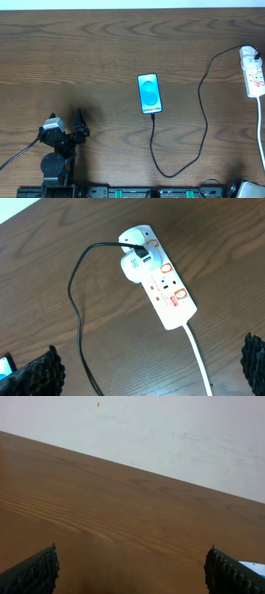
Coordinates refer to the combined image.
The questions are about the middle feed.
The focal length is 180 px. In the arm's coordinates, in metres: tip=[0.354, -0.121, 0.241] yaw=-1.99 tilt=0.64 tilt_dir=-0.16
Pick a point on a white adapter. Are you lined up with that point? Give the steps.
White adapter: at (134, 267)
Where the gripper would land, going straight down: (172, 337)
Gap right in the picture ≈ -0.057 m
Gap up in the picture ≈ 0.117 m
Picture right, in the arm's axes = (cos(yaw), sin(yaw)) = (cos(-1.99), sin(-1.99)) = (-0.407, -0.913)
Picture up, in the arm's axes = (-sin(yaw), cos(yaw)) = (0.913, -0.407)
Move = gap right · picture right + gap up · picture up = -0.057 · (-0.407, -0.913) + 0.117 · (0.913, -0.407) = (0.130, 0.004) m
New position = tip + move = (0.354, -0.121) + (0.130, 0.004) = (0.484, -0.117) m
Distance to move = √(0.130² + 0.004²) = 0.130 m
Lined up (within 0.02 m)? 0.130 ≥ 0.02, so no
